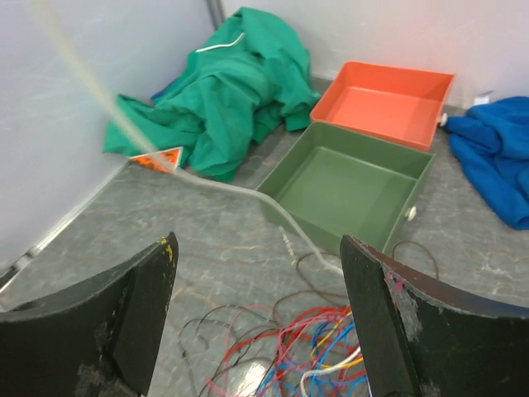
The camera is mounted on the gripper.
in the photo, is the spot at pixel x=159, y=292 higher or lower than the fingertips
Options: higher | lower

lower

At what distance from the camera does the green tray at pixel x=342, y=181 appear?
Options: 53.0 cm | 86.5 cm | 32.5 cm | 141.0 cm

53.0 cm

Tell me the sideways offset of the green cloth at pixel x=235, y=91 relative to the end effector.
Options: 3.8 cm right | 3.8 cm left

3.8 cm left

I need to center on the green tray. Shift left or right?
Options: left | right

right

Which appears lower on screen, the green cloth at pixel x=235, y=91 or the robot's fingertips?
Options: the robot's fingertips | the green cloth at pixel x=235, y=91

the robot's fingertips

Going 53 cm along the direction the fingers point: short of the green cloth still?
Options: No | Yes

No

